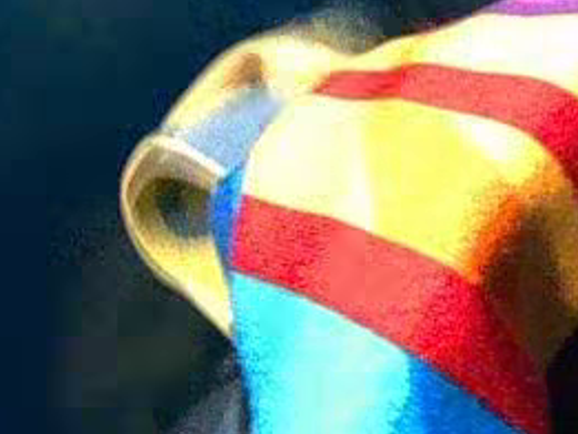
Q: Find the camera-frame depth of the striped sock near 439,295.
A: 6.2 cm
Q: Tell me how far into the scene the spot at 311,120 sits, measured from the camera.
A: 7.5 cm
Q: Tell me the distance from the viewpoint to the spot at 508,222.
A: 6.5 cm
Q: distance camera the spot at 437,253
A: 6.3 cm
